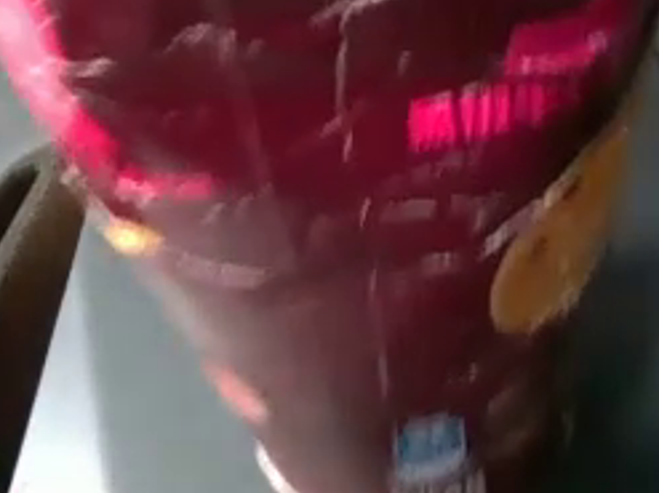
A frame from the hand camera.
depth of the spot at pixel column 113, row 51:
0.07 m
the spot at pixel column 252, row 395 vs the spot at pixel column 401, row 241 nearer camera:
the spot at pixel column 401, row 241
the spot at pixel column 233, row 289 distance to camera:
0.09 m
the spot at pixel column 161, row 41 camera depth:
0.07 m
the spot at pixel column 454, row 361 depth from viewpoint:
0.11 m
